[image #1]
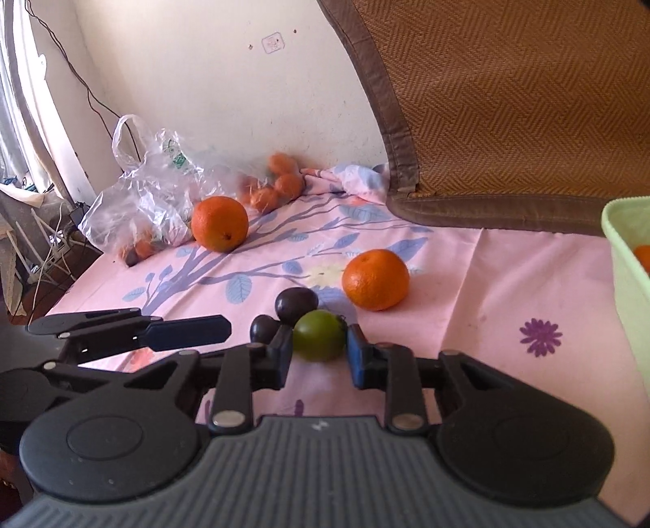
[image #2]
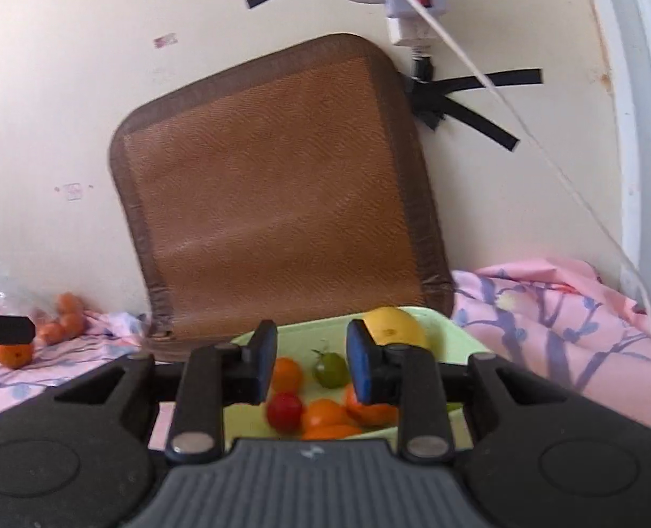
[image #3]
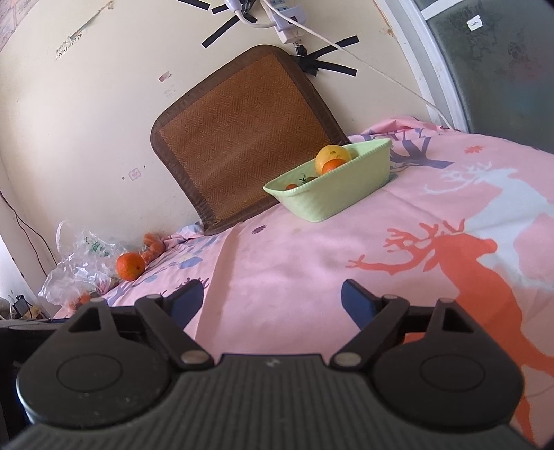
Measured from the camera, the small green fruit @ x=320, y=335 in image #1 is 0.14 m away.
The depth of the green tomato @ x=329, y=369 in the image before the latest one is 0.32 m.
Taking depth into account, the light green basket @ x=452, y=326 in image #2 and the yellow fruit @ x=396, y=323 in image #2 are 0.04 m apart.
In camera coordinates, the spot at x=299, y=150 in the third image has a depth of 0.56 m.
